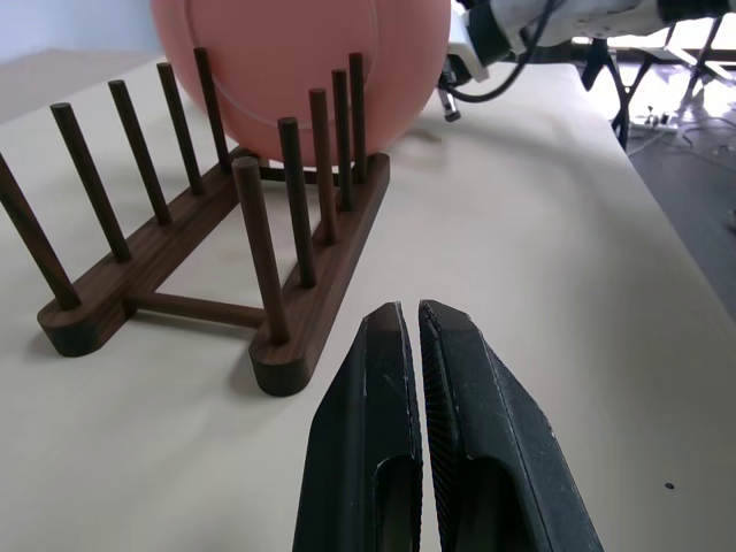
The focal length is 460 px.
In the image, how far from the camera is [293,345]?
7.62 inches

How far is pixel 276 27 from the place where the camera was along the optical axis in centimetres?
28.0

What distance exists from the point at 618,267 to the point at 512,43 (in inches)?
9.43

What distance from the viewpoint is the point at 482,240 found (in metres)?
0.29

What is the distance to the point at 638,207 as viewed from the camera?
1.049 ft

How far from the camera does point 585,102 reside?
51.0 cm

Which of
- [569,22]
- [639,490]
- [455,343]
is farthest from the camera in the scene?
[569,22]

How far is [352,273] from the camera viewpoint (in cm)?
26.0

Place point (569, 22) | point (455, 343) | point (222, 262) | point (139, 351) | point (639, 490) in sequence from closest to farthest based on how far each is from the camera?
point (455, 343)
point (639, 490)
point (139, 351)
point (222, 262)
point (569, 22)

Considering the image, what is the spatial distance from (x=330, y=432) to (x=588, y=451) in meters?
0.14

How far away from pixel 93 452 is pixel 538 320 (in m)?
0.20

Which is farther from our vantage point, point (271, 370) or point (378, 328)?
point (271, 370)

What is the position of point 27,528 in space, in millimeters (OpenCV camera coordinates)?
(-117, 86, 152)

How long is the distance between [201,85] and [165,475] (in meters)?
0.25

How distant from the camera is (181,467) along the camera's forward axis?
168mm

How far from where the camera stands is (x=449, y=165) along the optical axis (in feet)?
1.24

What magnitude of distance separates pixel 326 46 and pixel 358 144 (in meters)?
0.06

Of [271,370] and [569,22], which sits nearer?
[271,370]

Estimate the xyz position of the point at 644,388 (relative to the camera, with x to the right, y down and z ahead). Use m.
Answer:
(0.117, 0.048, 0.193)

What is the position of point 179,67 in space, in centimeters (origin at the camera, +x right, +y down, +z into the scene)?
(-13.4, -14.8, 31.8)

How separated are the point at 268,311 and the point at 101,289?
10.4 centimetres

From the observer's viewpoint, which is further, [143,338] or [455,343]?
[143,338]

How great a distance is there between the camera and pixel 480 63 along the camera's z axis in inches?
15.96
